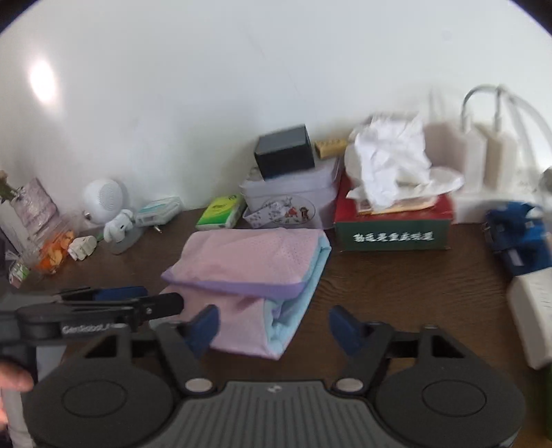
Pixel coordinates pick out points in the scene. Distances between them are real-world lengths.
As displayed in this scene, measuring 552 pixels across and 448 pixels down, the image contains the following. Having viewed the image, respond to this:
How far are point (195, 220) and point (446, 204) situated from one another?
0.332 meters

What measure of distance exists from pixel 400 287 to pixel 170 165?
14.29 inches

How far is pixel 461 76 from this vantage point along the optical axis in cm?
16.1

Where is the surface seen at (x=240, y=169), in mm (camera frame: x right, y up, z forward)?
(-47, 112, 340)

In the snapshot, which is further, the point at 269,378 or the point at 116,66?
the point at 116,66

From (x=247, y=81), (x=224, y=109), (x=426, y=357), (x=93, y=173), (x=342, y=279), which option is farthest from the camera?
(x=93, y=173)

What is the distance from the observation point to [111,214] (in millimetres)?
369

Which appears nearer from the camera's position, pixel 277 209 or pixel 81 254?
pixel 277 209

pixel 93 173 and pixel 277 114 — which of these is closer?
pixel 277 114

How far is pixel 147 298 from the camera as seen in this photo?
168mm

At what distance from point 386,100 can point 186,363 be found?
0.281 meters

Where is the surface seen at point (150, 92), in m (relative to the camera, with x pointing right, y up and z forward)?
(-0.175, 0.223, 0.283)

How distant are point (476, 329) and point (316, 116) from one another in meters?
0.258

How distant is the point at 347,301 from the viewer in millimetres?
195

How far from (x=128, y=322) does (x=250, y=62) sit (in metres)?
0.278

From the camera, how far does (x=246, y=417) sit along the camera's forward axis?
0.045 meters

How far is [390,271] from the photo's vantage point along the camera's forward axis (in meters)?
0.201

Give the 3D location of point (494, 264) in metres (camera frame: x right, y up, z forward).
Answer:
(0.190, -0.012, 0.161)

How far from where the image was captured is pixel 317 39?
191 millimetres

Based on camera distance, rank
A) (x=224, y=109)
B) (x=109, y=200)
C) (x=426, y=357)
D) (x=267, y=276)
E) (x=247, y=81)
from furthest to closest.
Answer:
(x=109, y=200) → (x=224, y=109) → (x=247, y=81) → (x=267, y=276) → (x=426, y=357)

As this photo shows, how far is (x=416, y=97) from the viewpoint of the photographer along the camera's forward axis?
20.1 centimetres

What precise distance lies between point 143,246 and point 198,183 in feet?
0.445

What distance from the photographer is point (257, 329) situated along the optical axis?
165 mm
